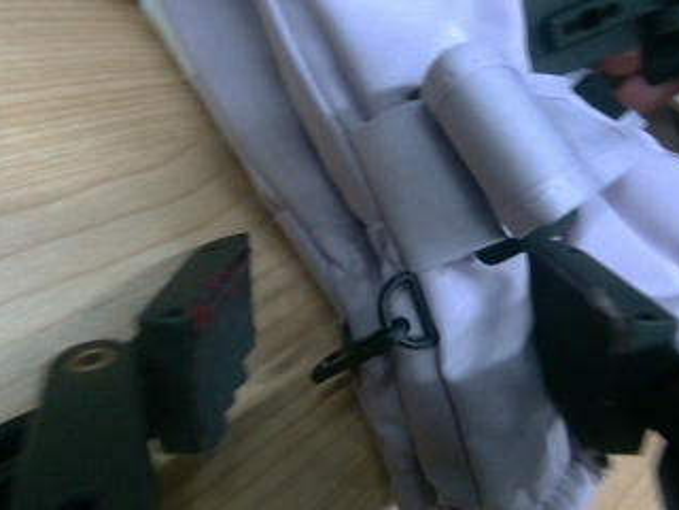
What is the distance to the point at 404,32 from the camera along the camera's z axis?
0.082 m

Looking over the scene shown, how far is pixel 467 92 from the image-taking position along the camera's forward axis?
0.072 m

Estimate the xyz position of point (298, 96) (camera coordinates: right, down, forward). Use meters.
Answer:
(-0.008, -0.030, 0.087)

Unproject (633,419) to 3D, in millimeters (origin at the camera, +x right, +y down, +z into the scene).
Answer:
(45, 25, 70)

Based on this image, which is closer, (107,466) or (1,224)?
(107,466)

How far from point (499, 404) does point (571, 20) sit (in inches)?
3.25

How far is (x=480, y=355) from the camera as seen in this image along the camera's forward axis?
0.280 ft

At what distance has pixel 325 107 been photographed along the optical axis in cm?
8.5

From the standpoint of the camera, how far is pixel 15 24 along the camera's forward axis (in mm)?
113

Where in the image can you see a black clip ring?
(406,313)

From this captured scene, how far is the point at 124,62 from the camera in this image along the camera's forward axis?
0.120 m

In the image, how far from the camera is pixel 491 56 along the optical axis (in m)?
0.072

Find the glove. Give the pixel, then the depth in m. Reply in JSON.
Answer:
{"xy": [484, 213], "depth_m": 0.077}

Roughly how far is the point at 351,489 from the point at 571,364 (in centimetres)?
5.4

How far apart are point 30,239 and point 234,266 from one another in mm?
47

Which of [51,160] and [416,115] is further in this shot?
[51,160]

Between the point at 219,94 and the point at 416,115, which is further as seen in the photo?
the point at 219,94

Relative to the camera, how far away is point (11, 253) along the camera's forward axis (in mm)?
93

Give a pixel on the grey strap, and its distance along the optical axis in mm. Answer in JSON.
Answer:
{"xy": [423, 181], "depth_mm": 79}

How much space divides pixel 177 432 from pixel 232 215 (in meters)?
0.058
